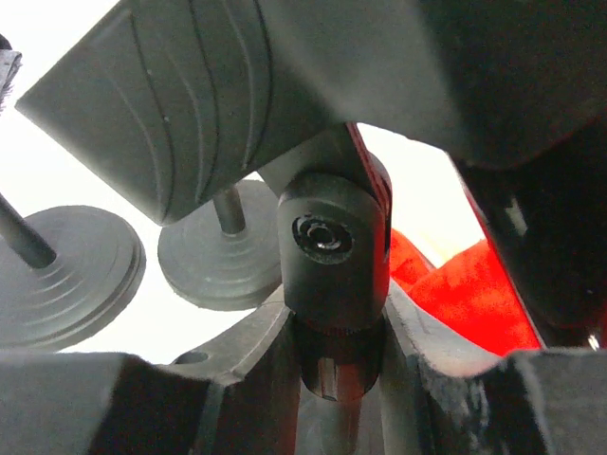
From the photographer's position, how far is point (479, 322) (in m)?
0.21

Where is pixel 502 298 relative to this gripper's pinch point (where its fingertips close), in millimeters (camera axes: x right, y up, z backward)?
(91, -17, -57)

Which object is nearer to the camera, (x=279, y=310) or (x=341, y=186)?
(x=341, y=186)

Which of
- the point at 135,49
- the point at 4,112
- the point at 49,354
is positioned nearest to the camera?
the point at 49,354

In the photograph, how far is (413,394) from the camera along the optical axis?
63mm

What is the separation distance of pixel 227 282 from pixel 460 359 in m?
0.21

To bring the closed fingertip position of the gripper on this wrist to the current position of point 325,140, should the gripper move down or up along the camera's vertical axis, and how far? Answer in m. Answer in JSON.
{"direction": "up", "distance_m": 0.037}

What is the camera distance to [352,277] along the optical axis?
0.09 metres

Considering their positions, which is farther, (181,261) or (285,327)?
(181,261)

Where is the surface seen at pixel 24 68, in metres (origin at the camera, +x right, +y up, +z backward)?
(-0.302, 0.173, -0.474)

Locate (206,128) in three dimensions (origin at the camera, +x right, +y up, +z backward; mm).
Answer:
(-17, 17, -73)

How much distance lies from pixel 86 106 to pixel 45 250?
0.24 meters

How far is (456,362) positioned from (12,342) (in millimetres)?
287

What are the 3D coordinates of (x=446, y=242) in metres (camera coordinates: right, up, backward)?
(0.104, -0.011, -0.291)

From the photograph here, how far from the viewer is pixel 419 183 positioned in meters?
0.34

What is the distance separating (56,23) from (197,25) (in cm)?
55.5

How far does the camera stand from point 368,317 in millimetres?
100

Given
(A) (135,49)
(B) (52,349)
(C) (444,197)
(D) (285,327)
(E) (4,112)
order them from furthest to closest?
(E) (4,112) → (C) (444,197) → (B) (52,349) → (D) (285,327) → (A) (135,49)

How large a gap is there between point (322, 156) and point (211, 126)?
0.074 feet

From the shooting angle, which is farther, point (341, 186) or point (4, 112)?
point (4, 112)

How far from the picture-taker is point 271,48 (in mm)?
65

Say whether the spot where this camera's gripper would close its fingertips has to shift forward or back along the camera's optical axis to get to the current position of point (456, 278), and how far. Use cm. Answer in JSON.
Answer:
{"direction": "forward", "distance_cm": 7.3}

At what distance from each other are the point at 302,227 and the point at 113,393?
0.06 metres

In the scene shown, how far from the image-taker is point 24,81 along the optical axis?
45.8cm

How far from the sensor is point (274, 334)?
0.09 meters

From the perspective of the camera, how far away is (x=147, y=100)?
71mm

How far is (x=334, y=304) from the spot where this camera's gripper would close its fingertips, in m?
0.05
